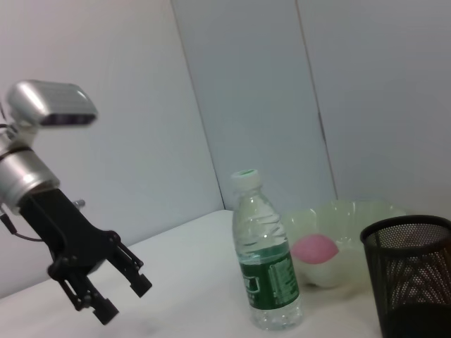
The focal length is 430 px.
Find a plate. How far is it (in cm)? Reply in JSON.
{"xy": [352, 219], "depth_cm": 65.9}
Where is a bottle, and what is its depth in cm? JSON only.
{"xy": [268, 261], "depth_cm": 45.6}
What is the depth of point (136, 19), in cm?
92.9
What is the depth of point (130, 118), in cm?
92.6
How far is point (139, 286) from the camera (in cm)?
49.1
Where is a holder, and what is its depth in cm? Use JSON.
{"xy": [412, 275], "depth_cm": 36.9}
